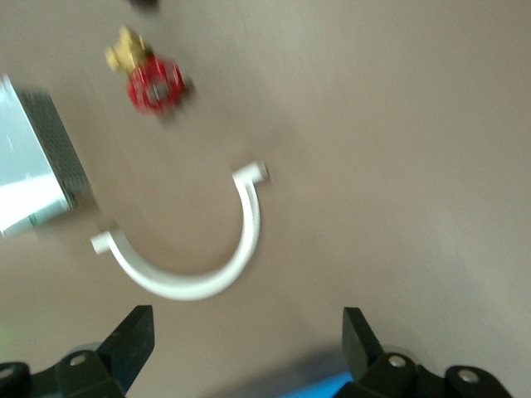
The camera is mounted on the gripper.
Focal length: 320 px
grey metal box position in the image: <38, 175>
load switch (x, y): load switch not found
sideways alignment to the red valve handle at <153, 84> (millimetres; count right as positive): -87
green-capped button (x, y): green-capped button not found
